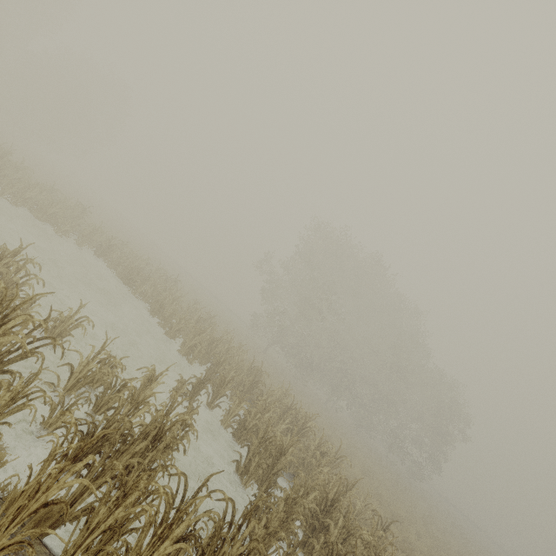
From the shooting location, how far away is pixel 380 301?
31.7m

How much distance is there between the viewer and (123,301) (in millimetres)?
15344

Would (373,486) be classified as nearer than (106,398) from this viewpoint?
No

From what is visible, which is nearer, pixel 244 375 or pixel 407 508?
pixel 244 375

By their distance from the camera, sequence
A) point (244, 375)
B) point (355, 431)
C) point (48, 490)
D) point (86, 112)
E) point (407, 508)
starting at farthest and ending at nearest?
point (86, 112) → point (355, 431) → point (407, 508) → point (244, 375) → point (48, 490)

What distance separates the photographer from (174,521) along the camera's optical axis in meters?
3.10

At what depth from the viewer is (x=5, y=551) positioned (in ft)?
8.71

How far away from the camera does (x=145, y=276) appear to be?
1720 cm

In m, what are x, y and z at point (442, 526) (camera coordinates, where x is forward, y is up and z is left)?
(22.19, -19.86, -13.14)

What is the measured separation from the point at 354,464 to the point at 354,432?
16.4m

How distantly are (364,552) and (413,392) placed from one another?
94.7ft

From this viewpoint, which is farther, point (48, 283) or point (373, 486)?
point (373, 486)

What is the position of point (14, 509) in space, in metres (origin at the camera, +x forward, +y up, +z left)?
(2.75, -2.29, 2.61)

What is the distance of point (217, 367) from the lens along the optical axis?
12398 millimetres

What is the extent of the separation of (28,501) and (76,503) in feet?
5.93

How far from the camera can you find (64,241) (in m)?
16.2

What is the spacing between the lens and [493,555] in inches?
1016

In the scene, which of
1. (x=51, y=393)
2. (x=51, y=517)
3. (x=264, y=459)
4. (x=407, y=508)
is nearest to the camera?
(x=51, y=517)

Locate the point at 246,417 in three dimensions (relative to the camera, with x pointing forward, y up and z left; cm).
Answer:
(970, -487, 111)
